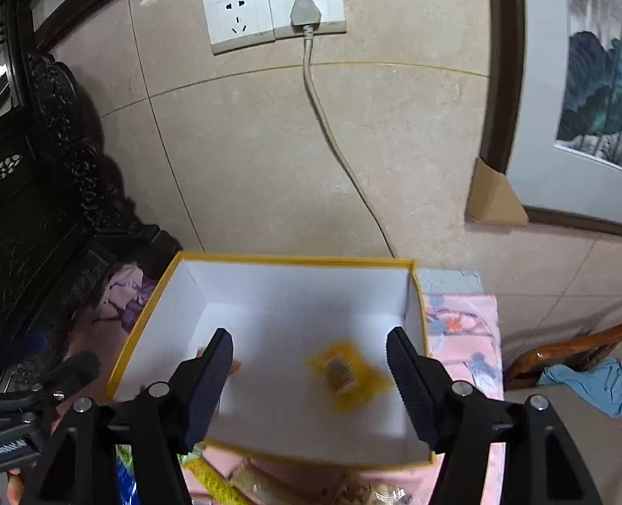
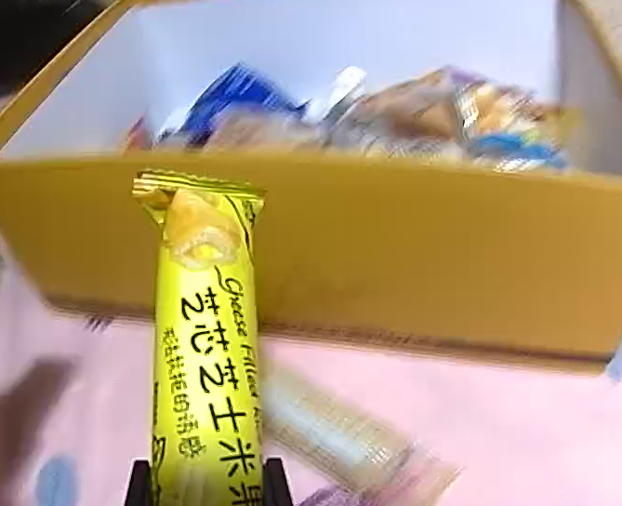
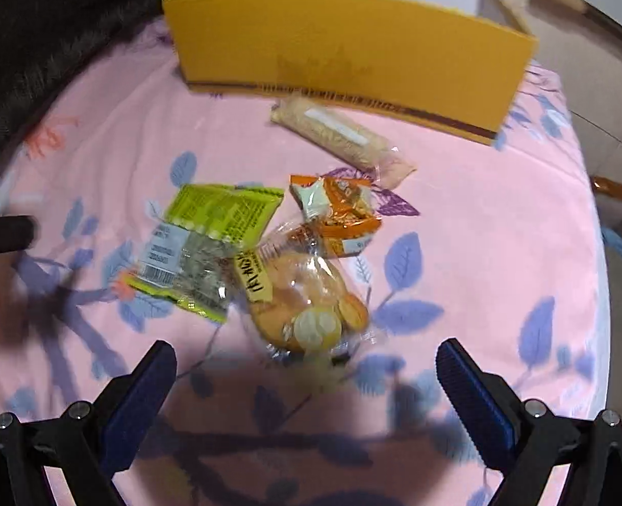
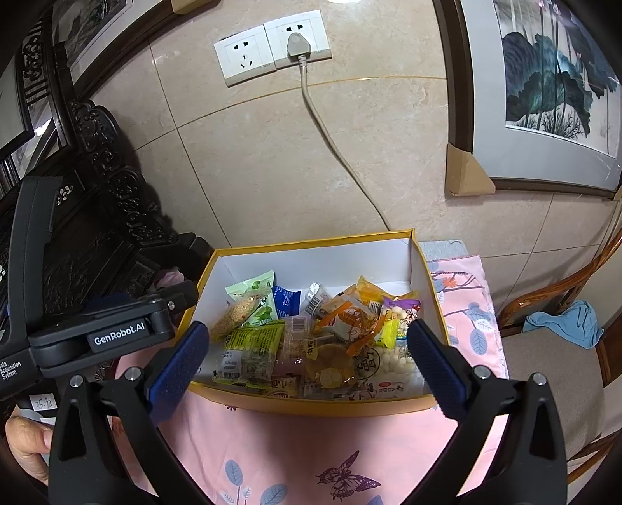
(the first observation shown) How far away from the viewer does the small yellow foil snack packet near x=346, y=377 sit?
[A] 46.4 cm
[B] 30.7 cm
[B]
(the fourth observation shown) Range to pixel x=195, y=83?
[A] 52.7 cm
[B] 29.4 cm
[B]
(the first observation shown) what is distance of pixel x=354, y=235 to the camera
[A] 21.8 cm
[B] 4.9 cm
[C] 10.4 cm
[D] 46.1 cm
[D]
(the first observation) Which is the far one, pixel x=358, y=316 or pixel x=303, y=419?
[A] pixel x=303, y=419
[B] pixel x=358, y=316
[B]
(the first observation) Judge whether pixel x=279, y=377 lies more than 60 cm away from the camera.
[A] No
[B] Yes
[A]
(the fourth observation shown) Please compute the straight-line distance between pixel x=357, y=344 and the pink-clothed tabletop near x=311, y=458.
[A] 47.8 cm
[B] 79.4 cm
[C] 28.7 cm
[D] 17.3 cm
[D]
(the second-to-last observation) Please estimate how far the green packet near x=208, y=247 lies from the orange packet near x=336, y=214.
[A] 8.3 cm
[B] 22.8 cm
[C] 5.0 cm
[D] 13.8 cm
[A]
